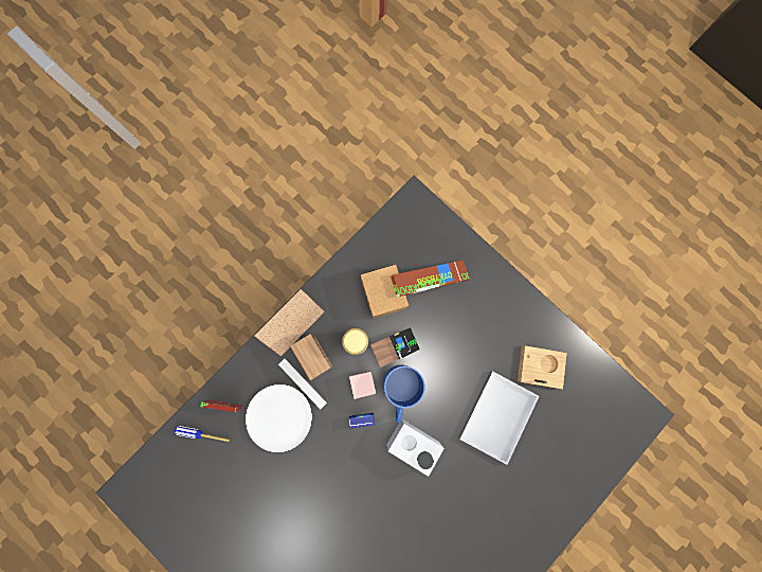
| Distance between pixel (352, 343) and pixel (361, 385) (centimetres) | 12 cm |
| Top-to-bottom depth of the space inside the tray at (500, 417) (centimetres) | 2 cm |
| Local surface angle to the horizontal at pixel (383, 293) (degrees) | 0 deg |
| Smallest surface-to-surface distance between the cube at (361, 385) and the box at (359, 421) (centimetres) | 4 cm |
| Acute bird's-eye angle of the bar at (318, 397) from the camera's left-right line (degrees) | 46 deg |
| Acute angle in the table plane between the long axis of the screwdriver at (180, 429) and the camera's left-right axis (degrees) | 11 deg |
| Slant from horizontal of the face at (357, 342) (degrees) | 0 deg |
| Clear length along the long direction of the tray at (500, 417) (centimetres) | 16 cm |
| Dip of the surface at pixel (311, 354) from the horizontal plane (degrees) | 0 deg |
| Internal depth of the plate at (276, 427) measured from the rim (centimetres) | 1 cm |
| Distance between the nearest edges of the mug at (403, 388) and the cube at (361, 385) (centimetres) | 2 cm |
